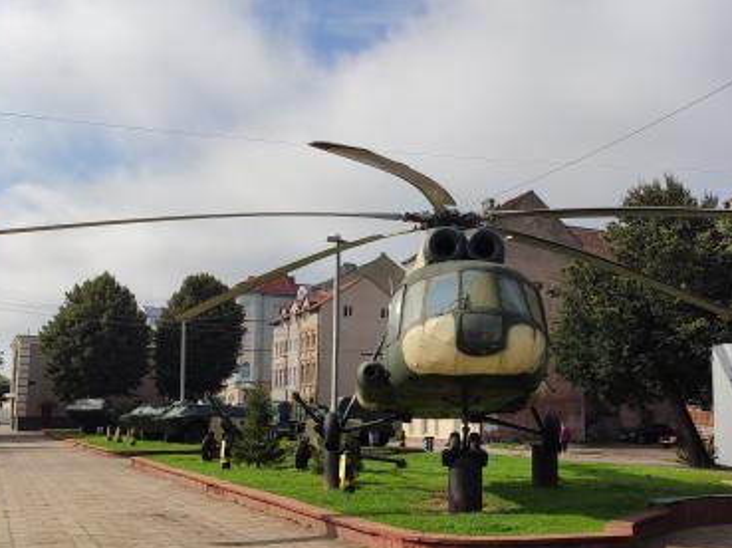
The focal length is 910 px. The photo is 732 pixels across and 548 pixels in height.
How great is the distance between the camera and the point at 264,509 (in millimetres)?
12878

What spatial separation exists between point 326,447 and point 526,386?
13.9 feet

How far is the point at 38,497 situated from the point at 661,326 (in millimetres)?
18320

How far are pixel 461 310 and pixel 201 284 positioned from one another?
195 ft

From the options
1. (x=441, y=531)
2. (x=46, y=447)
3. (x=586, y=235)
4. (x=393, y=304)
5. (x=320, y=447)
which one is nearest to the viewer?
(x=441, y=531)

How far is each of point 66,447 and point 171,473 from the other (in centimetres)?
2139

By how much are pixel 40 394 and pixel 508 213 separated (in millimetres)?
74406

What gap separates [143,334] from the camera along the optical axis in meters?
65.0

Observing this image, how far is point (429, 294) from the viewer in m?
10.3

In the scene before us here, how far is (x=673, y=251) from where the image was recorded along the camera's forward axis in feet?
86.1

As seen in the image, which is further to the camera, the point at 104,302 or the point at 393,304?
the point at 104,302

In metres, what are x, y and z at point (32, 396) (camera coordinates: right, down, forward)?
(-28.20, 10.40, 78.67)

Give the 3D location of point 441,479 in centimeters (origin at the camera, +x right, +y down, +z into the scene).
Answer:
(135, 368, 1609)

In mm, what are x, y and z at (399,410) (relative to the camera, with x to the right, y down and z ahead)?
(454, 1812, 12029)

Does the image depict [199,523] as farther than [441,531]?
Yes

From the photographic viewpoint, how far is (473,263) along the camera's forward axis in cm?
1035

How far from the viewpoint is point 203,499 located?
50.3 ft

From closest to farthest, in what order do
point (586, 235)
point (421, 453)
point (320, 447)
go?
point (320, 447) < point (421, 453) < point (586, 235)

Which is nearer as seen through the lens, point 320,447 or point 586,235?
point 320,447

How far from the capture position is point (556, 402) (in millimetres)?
47591

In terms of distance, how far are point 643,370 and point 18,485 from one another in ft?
57.5

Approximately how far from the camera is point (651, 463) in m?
29.2

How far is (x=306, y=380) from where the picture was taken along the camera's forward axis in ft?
226
